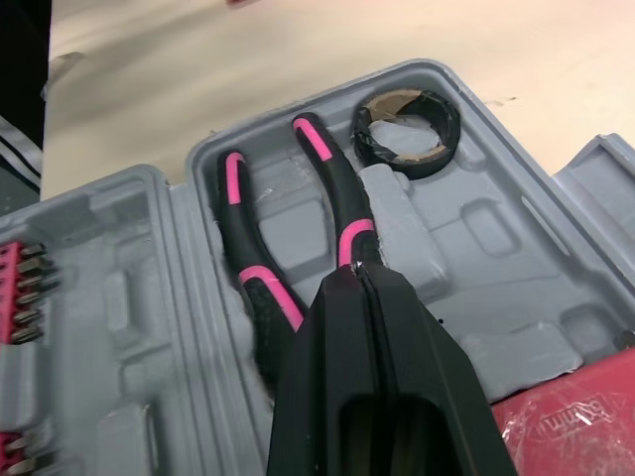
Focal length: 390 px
(1) What's the extra depth of pixel (53, 119) beyond pixel (242, 452)?
Solution: roughly 12.8 centimeters
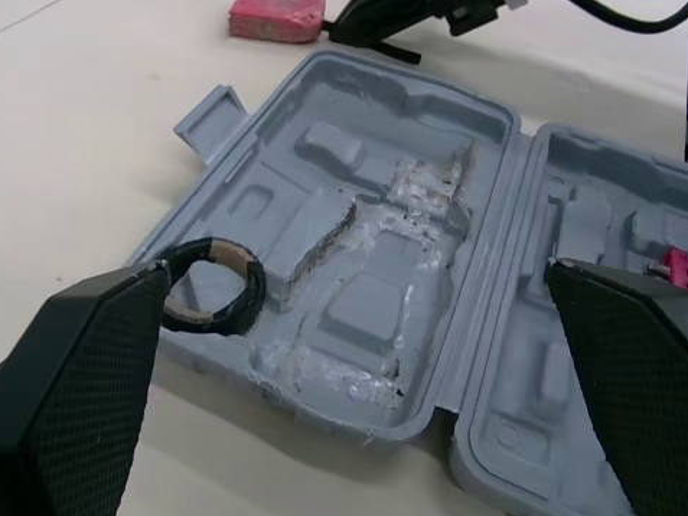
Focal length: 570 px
(2) What's the extra depth of pixel (0, 20) beyond pixel (375, 309)?
Solution: roughly 11.3 centimeters
